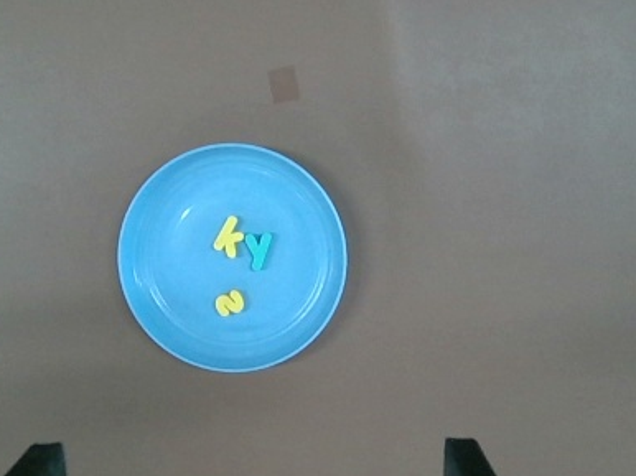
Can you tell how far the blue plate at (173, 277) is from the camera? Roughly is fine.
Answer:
0.57 metres
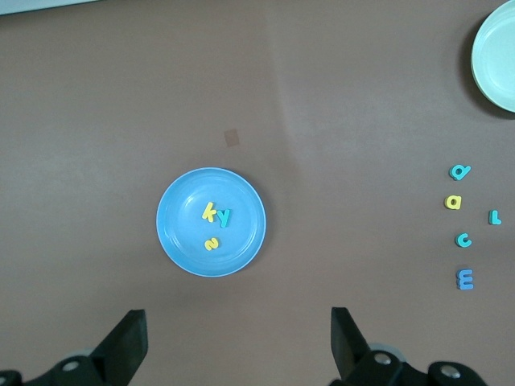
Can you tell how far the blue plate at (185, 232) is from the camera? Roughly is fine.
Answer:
0.58 metres
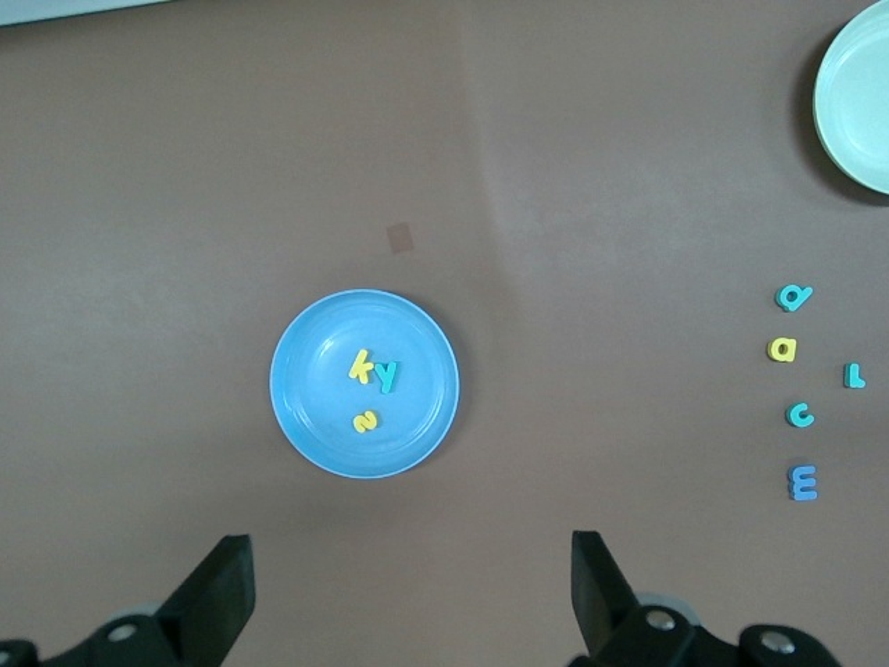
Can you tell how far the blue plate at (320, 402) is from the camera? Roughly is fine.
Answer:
0.58 metres
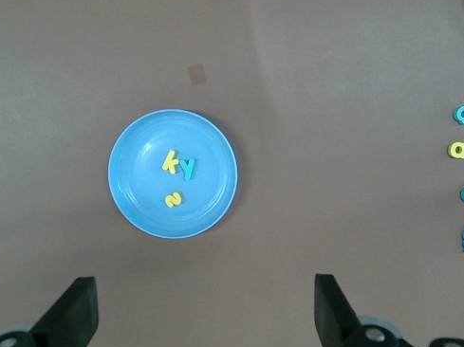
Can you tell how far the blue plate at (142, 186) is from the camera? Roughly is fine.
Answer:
0.58 metres
